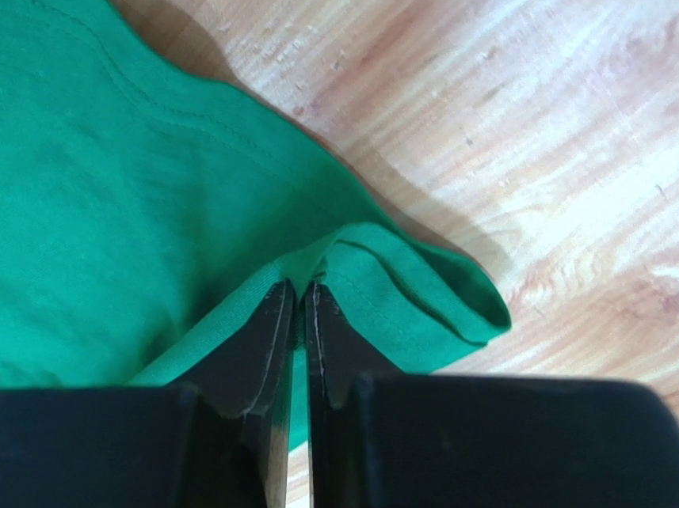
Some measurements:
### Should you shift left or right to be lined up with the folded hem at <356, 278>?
Right.

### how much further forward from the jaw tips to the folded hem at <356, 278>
24 mm.

